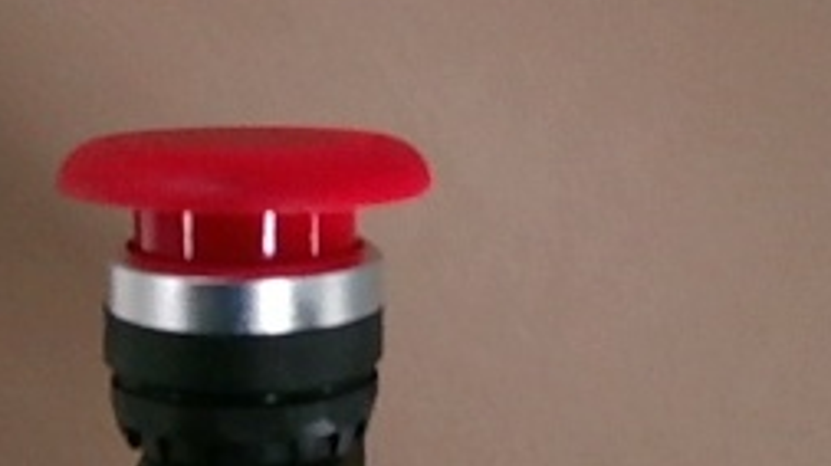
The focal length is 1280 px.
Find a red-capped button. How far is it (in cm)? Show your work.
Position in the image: (231, 198)
Endpoints: (77, 200), (408, 200)
Size in pixels = 408 - 77 = 331 px
Real size ≈ 3.6 cm
Distance from the camera = focal length · real size / size in pixels = 1280 · 3.6 / 331 = 13.9 cm
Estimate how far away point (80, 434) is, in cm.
40.6
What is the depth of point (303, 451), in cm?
13.0
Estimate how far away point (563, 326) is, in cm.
41.6
